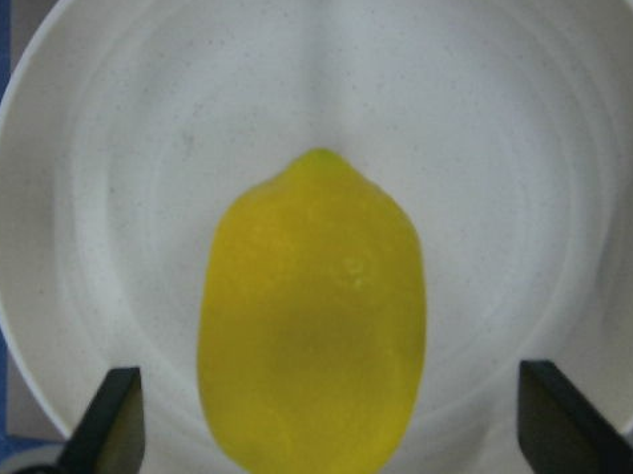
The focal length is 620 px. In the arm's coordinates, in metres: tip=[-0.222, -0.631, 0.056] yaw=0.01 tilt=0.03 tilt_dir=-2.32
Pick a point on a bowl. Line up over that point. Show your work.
Bowl: at (391, 16)
Where the gripper would land: (326, 379)
Offset right in the image ≈ 0.021 m
Offset up in the image ≈ 0.095 m
Image right, in the arm's axes = (cos(yaw), sin(yaw)) = (cos(0.01), sin(0.01)) = (1.000, 0.010)
Image up, in the arm's axes = (-sin(yaw), cos(yaw)) = (-0.010, 1.000)
Move = offset right × image right + offset up × image up = 0.021 × (1.000, 0.010) + 0.095 × (-0.010, 1.000) = (0.020, 0.095) m
New position = tip + move = (-0.222, -0.631) + (0.020, 0.095) = (-0.202, -0.536) m
Length of the move = √(0.020² + 0.095²) = 0.097 m
Lined up to begin with (within 0.02 m)? 0.097 ≥ 0.02, so no
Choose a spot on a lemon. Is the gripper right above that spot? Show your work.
Lemon: at (311, 335)
Where the gripper would land: (326, 379)
Offset right in the image ≈ -0.004 m
Offset up in the image ≈ 0.022 m
Image right, in the arm's axes = (cos(yaw), sin(yaw)) = (cos(0.01), sin(0.01)) = (1.000, 0.010)
Image up, in the arm's axes = (-sin(yaw), cos(yaw)) = (-0.010, 1.000)
Move = offset right × image right + offset up × image up = -0.004 × (1.000, 0.010) + 0.022 × (-0.010, 1.000) = (-0.004, 0.022) m
New position = tip + move = (-0.222, -0.631) + (-0.004, 0.022) = (-0.226, -0.609) m
Length of the move = √((-0.004)² + 0.022²) = 0.022 m
Lined up (within 0.02 m)? 0.022 ≥ 0.02, so no
